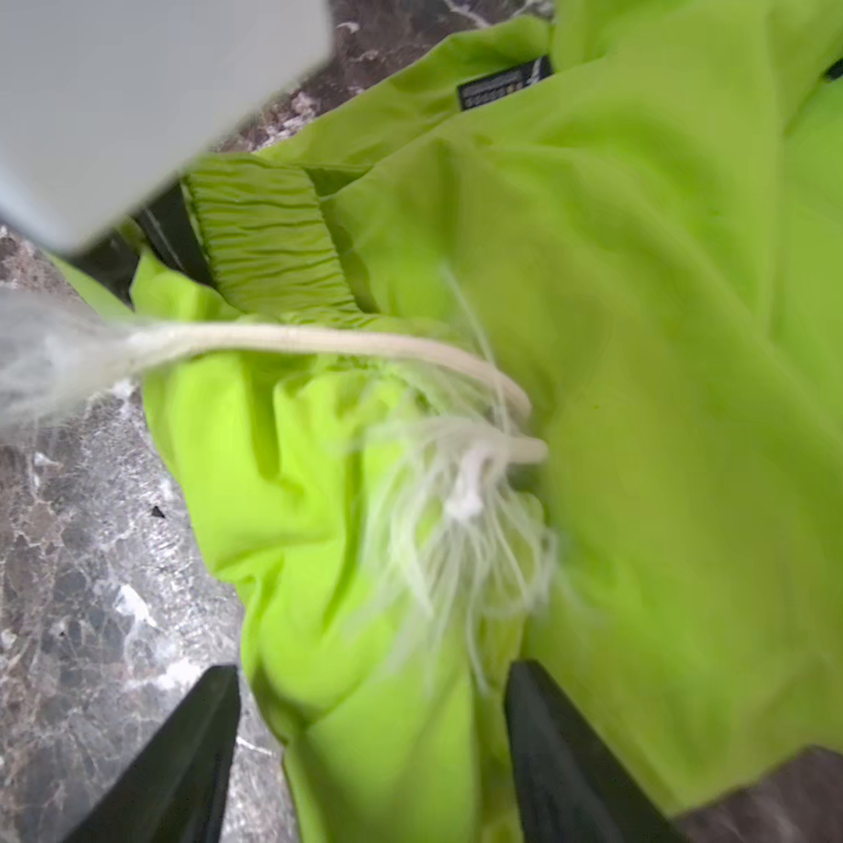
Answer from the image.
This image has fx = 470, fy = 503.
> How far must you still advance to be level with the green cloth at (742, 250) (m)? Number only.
0.095
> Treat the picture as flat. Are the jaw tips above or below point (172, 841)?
above
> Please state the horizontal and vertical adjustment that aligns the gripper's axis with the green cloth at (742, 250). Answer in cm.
right by 11.8 / up by 6.7
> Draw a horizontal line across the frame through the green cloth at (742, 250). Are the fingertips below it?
yes
